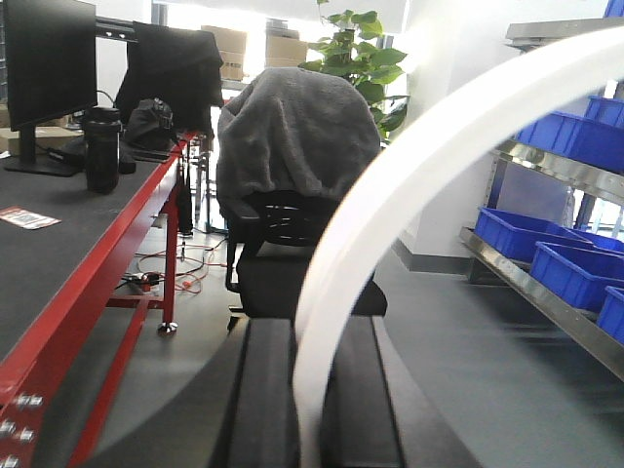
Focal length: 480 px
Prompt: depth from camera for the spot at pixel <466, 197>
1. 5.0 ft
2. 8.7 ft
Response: 2

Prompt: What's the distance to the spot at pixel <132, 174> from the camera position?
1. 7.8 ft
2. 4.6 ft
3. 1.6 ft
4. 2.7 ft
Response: 2

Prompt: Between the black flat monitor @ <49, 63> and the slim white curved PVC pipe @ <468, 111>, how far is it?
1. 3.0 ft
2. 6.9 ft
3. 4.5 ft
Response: 3

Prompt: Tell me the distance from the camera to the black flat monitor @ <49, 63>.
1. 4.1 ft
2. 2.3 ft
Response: 1

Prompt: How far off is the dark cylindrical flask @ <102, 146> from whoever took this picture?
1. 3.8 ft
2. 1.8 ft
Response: 1

